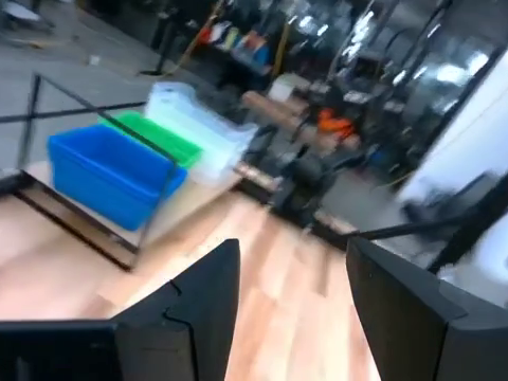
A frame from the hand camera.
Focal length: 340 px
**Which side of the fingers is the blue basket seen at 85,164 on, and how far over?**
The left/right displacement of the blue basket seen at 85,164 relative to the tool tip is 227 mm to the left.

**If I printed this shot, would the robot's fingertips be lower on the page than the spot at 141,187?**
Yes.

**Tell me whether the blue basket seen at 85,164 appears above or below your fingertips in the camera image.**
The blue basket seen at 85,164 appears above the fingertips in the camera image.

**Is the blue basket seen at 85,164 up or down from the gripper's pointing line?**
To aim directly at the blue basket seen at 85,164, the end effector must shift, in its own frame, down.

